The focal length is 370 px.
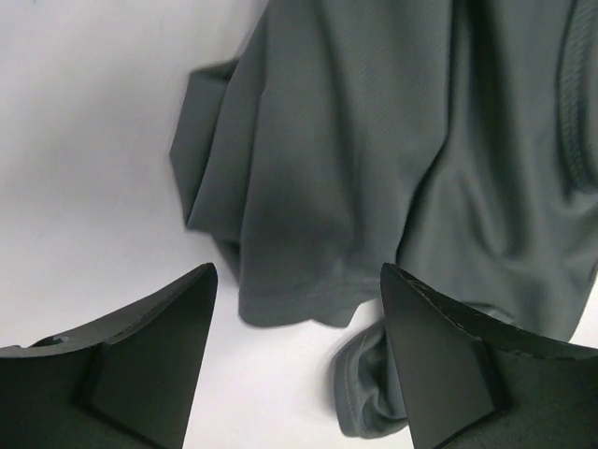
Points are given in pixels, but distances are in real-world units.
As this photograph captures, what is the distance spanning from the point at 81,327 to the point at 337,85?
0.11 m

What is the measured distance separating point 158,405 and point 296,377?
0.15 m

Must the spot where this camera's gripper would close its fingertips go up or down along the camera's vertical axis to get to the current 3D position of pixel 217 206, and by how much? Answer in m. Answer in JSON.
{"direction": "up", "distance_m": 0.027}

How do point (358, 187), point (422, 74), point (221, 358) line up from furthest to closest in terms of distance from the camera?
point (221, 358) → point (358, 187) → point (422, 74)

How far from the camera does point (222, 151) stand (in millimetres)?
150

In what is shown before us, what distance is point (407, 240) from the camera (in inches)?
6.64

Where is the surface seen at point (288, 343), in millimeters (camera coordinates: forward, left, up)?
(216, 8, -67)

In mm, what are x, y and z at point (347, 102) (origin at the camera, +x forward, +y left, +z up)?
(133, -17, 47)

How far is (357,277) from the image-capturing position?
17.7cm

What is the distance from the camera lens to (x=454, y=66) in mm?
136

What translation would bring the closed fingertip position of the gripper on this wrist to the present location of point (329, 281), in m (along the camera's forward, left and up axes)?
(0.025, -0.015, -0.007)

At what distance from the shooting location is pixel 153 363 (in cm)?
8.9

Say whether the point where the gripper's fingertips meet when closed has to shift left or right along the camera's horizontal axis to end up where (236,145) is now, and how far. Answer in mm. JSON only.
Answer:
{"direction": "left", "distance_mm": 25}

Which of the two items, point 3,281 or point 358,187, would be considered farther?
point 3,281

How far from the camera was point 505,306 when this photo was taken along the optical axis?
195 mm

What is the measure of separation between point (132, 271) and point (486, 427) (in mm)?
165

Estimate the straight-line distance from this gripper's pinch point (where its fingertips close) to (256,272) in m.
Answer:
0.03

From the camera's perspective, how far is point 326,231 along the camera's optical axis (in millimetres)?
160

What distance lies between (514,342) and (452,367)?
0.01 meters

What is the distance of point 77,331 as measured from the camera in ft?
0.27

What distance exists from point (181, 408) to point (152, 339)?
0.03m

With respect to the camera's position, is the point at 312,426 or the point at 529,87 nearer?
the point at 529,87

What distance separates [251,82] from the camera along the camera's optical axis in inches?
5.52

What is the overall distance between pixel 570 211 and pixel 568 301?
0.149ft

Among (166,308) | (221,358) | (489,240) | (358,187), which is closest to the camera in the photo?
(166,308)

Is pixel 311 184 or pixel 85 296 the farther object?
pixel 85 296

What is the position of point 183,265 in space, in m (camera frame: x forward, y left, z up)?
(0.184, 0.059, -0.017)
